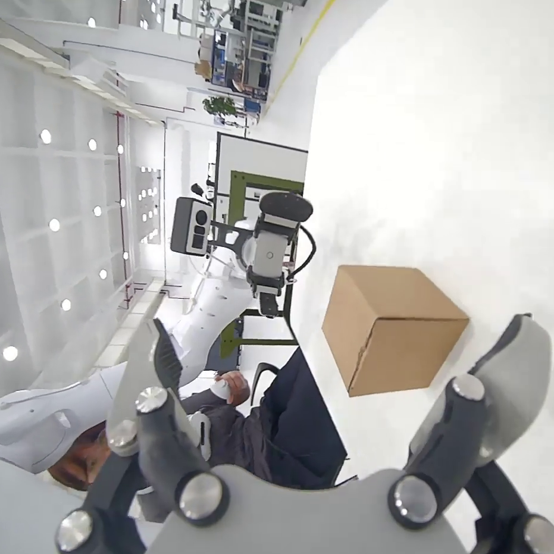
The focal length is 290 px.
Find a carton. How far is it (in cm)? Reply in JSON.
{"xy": [392, 326], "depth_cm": 20.3}
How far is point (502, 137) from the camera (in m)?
0.184
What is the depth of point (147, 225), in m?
6.550
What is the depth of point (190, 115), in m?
5.785
